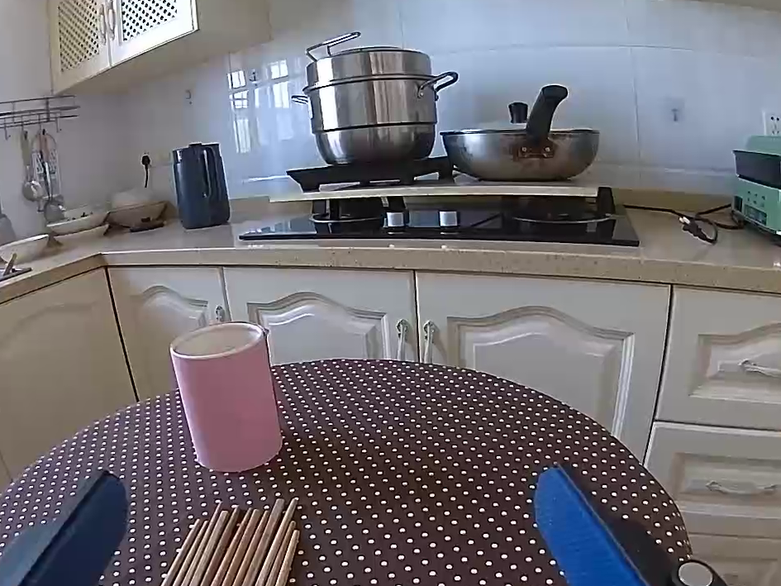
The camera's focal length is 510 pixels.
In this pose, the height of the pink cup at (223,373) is 4.3 inches.
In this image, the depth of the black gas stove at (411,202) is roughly 37.8 inches.
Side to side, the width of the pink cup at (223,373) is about 3.1 inches.
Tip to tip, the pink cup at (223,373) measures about 5.3 inches.
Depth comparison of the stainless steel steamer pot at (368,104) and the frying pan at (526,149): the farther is the stainless steel steamer pot.
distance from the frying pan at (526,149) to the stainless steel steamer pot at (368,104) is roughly 13.4 inches
